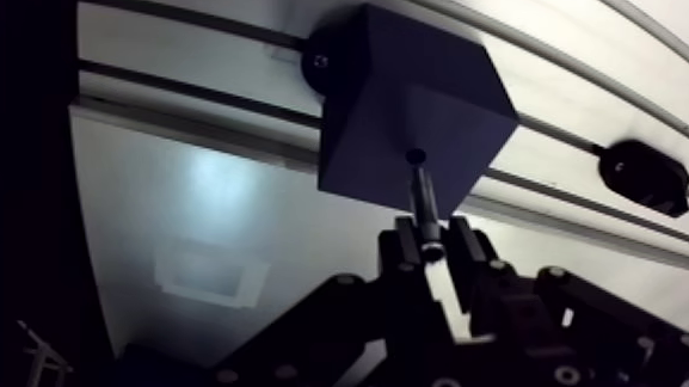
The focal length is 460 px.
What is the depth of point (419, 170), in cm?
20.2
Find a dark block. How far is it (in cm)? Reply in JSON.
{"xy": [414, 97], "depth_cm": 19.0}
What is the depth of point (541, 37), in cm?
23.8
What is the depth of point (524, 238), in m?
0.356
